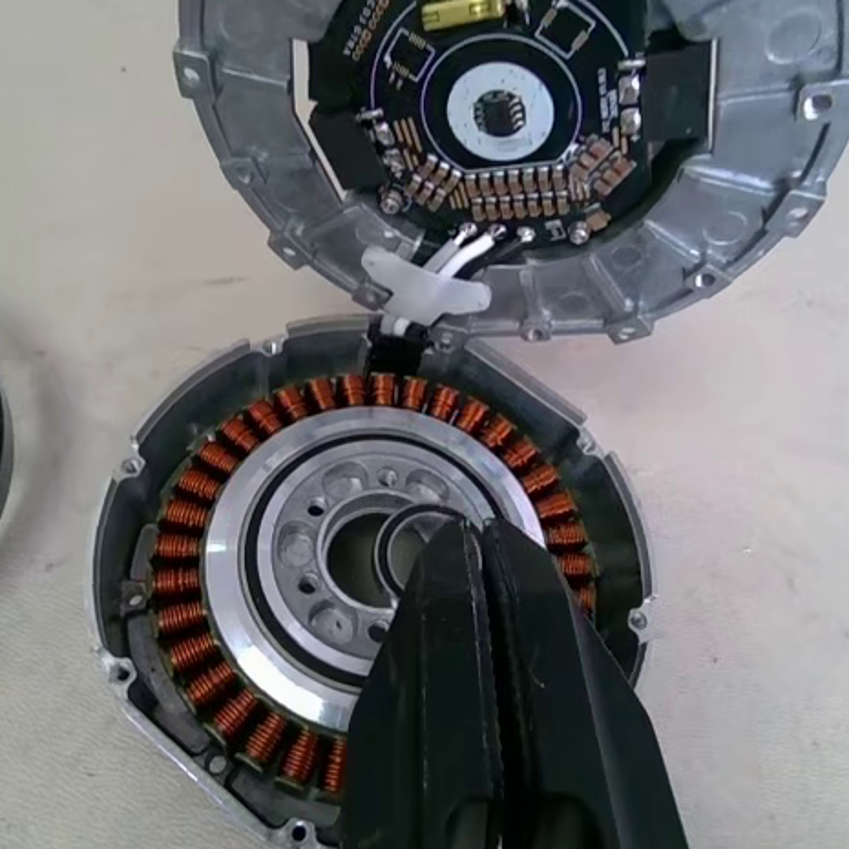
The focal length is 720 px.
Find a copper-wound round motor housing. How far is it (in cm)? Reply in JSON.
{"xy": [241, 634], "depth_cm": 11.0}
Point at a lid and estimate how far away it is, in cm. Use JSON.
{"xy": [621, 154], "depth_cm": 10.4}
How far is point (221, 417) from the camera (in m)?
0.132
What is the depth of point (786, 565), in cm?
15.7
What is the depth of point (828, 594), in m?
0.155
